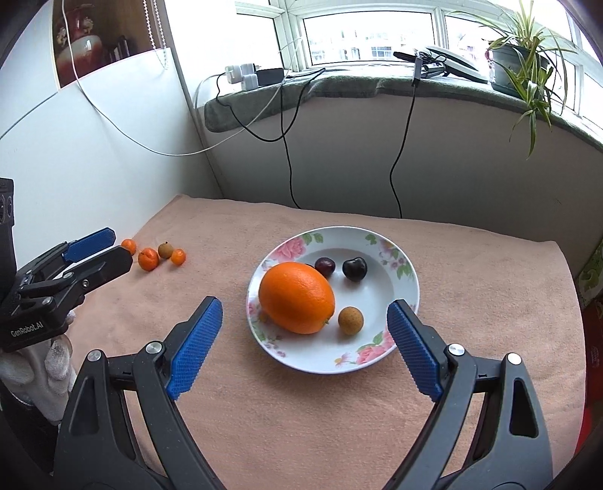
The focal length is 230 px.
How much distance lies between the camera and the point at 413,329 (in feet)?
0.268

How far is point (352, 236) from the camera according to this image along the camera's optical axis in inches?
11.13

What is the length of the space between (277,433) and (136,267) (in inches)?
15.14

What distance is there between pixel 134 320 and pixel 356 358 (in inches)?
12.45

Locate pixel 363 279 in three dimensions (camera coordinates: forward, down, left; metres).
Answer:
(0.260, 0.047, -0.070)

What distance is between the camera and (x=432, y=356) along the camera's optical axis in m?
0.065

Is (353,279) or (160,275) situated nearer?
(353,279)

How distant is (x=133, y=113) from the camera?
1.165 feet

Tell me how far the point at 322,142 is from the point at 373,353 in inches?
15.30

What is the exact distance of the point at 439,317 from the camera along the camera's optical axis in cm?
20.7

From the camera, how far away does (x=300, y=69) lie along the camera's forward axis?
0.964 m

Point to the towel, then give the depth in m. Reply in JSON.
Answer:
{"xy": [302, 415], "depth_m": 0.163}

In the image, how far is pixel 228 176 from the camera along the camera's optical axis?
0.615 metres

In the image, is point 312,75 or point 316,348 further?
point 312,75

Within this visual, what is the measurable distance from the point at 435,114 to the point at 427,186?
0.146m

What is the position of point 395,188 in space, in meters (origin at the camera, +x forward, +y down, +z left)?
(0.436, -0.101, -0.186)

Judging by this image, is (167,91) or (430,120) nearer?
(430,120)

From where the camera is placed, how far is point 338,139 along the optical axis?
41.7 centimetres
